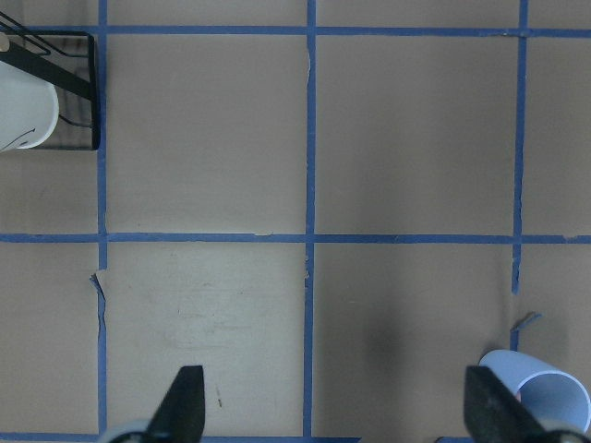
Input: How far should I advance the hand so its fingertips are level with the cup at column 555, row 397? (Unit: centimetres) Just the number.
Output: 26.5
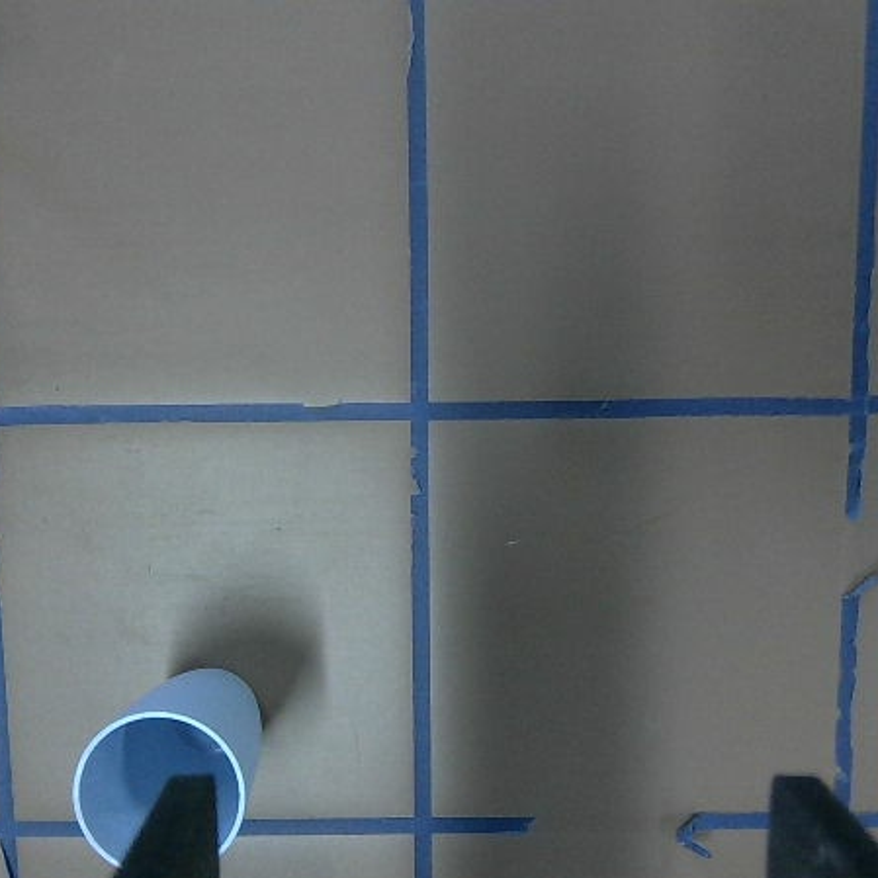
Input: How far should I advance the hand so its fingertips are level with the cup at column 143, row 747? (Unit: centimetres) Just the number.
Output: 30.4
